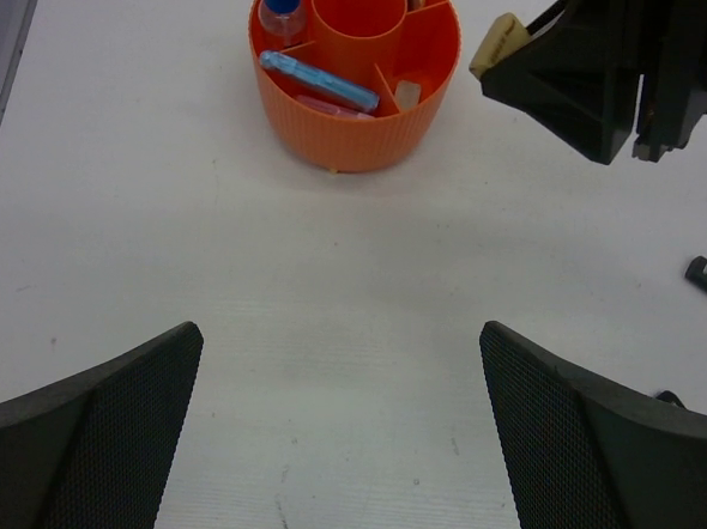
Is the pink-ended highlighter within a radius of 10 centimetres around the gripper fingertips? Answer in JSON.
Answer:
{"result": false}
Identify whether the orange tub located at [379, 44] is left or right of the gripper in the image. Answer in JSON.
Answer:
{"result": "right"}
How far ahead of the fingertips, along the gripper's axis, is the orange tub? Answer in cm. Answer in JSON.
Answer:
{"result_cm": 23.2}
